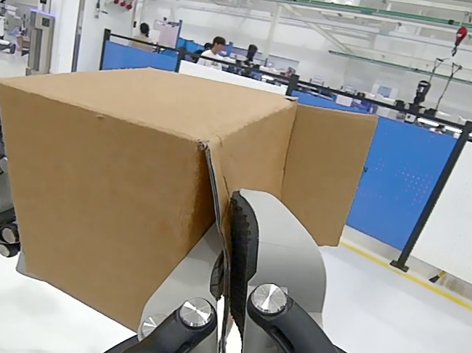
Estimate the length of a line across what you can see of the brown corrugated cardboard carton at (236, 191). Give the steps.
Physical size ~ 17.3 cm
Edges: (15, 206), (356, 184)
Size in the image = sqrt((356 - 15)**2 + (206 - 184)**2) = 342 px
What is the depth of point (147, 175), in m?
0.112
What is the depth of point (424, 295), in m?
2.299
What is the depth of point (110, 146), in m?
0.113
